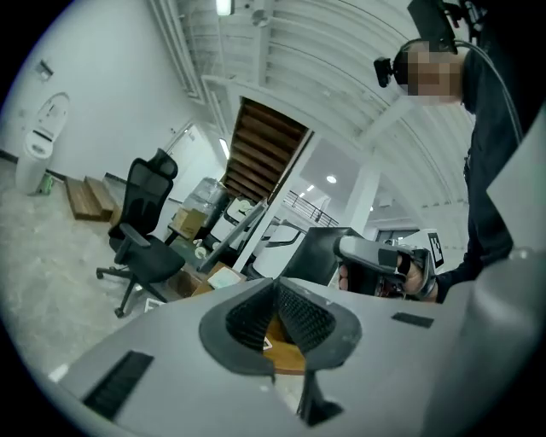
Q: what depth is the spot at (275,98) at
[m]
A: Around 1.4 m.
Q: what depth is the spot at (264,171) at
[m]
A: Around 2.6 m.
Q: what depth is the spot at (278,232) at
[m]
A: Around 1.8 m.
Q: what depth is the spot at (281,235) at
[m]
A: Around 1.7 m.
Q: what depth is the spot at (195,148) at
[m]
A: Around 3.0 m.
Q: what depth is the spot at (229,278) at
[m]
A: Around 0.5 m.
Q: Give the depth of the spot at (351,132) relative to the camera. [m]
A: Around 1.5 m.
